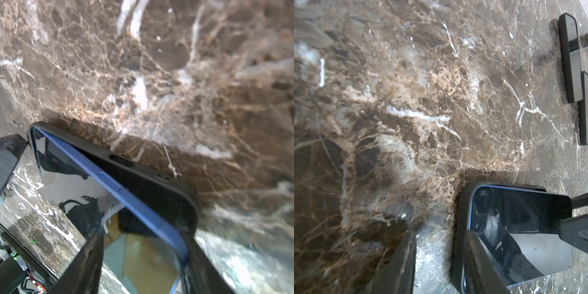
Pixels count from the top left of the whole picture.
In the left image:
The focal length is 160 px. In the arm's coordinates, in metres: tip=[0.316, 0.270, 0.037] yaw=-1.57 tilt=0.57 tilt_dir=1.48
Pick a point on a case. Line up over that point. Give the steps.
Case: pixel (147, 178)
Spot straight below the gripper: (139, 239)
Gap right in the image ≈ -0.003 m
Gap up in the image ≈ 0.030 m
Image right, in the arm's axes = (cos(yaw), sin(yaw)) = (cos(-1.57), sin(-1.57)) = (0.001, -1.000)
Image up, in the arm's axes = (-sin(yaw), cos(yaw)) = (1.000, 0.001)
Move = gap right × image right + gap up × image up = -0.003 × (0.001, -1.000) + 0.030 × (1.000, 0.001) = (0.030, 0.003) m
Target = tip + move = (0.316, 0.270) + (0.030, 0.003) = (0.346, 0.273) m
Distance to move = √(0.030² + 0.003²) = 0.030 m
Lined up before moving (within 0.02 m)? 0.030 ≥ 0.02, so no
